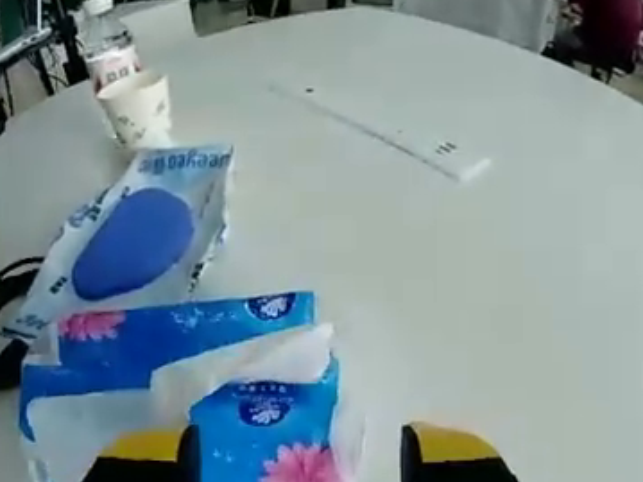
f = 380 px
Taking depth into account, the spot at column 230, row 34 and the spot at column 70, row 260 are 73.6 cm apart.
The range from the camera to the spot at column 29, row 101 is 129.2 cm.
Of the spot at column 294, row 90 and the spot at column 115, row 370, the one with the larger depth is the spot at column 294, row 90.
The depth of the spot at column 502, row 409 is 17.2 cm.
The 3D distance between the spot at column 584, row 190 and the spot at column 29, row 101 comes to 199.0 cm.
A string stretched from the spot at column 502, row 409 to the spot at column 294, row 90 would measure 43.6 cm.
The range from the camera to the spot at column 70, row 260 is 22.8 cm.
